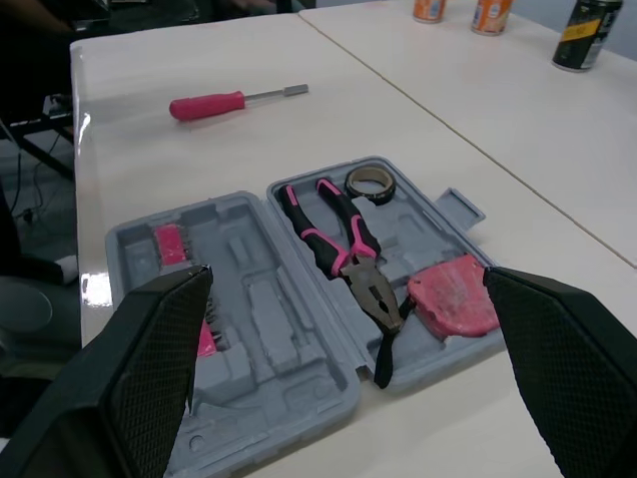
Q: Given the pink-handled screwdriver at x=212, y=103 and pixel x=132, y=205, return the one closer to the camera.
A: pixel x=132, y=205
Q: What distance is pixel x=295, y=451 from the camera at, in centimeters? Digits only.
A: 20.2
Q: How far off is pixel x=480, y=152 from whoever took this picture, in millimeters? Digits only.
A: 396
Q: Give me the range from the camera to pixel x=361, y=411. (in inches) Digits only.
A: 8.5
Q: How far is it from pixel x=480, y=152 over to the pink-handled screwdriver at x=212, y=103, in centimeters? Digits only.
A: 30.1
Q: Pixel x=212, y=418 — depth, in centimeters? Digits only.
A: 20.7
